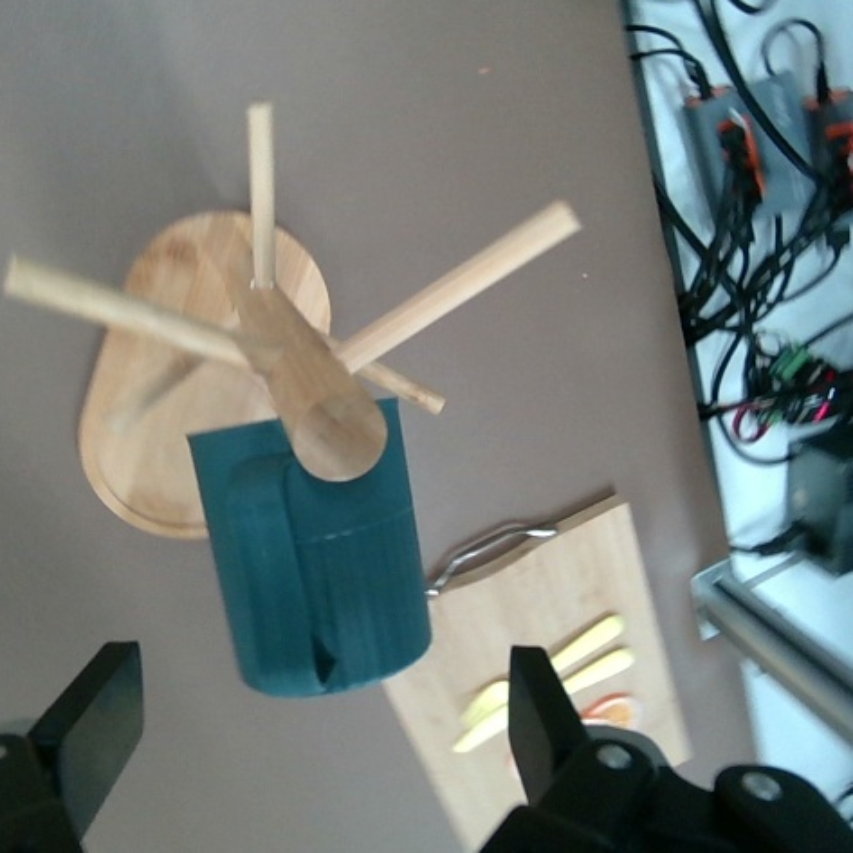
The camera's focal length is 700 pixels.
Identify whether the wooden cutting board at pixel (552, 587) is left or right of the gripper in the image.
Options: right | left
right

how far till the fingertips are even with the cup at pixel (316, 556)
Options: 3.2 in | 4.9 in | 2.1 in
2.1 in

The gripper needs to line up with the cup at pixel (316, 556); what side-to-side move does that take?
0.2 in to the left

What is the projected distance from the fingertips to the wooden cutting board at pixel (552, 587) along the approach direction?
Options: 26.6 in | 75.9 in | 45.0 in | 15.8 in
15.8 in

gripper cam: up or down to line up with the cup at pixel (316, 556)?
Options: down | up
up

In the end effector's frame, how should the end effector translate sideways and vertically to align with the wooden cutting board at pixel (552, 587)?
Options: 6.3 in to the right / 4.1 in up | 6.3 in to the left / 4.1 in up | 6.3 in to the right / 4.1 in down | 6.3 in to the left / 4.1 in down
6.3 in to the right / 4.1 in down

